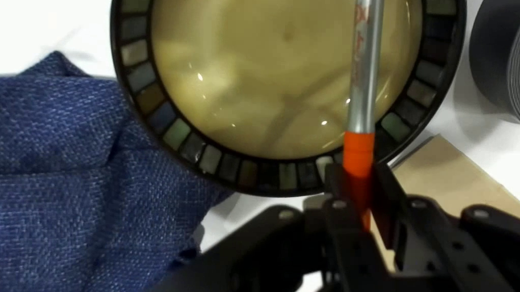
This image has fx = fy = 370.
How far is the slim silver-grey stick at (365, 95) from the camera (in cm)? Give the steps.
True size ≈ 1.1 cm
Opposite edges: (349, 94), (376, 96)
Size in the image = √((376 − 349)² + (96 − 94)²) = 27 px
Depth = focal length × true size / size in the image = 370 × 1.1 / 27 = 15.1 cm
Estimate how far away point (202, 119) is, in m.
0.262
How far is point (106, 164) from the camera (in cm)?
26.2
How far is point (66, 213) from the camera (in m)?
0.261
